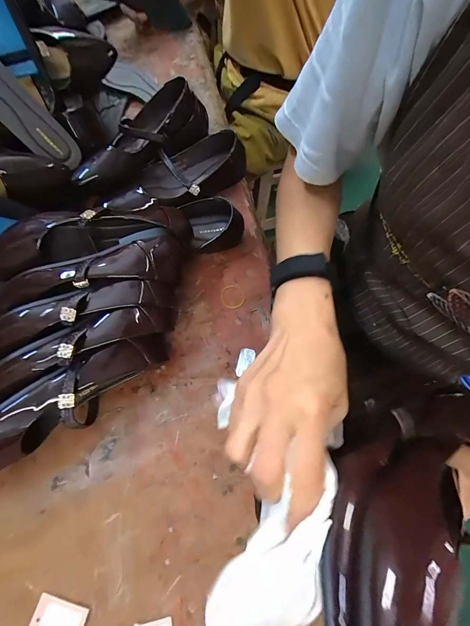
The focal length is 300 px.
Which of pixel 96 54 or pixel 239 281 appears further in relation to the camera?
pixel 96 54

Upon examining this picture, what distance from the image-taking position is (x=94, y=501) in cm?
33.2

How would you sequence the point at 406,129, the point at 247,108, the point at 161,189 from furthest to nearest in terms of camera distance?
the point at 247,108, the point at 161,189, the point at 406,129

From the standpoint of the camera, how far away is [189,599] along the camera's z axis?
0.30 m

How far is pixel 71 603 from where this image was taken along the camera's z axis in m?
0.30

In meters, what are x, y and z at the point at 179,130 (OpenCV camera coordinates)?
(-0.089, -0.297, 0.493)

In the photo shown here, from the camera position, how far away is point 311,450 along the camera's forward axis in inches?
7.45

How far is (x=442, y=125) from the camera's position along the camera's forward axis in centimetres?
18.2

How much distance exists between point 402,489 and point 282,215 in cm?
26.6

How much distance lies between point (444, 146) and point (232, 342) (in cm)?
29.6

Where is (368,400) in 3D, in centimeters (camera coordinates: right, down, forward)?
(12.3, 8.1, 28.1)

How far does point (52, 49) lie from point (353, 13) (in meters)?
0.51

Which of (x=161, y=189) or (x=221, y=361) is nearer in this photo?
(x=221, y=361)

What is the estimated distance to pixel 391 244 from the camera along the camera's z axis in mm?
278

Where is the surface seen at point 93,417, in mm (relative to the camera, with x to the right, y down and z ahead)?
(-170, 125, 365)

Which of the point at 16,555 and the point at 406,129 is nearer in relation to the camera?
the point at 406,129

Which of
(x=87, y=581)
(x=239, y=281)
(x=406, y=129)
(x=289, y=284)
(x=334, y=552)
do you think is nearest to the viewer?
(x=334, y=552)

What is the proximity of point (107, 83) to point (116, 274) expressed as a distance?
46.8 centimetres

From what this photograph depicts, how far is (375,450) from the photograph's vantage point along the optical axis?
21.4 cm

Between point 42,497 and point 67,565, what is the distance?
0.07 metres

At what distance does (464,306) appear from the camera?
24.3 cm

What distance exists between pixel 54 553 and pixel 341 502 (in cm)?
31.3

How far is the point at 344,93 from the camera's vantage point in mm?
227
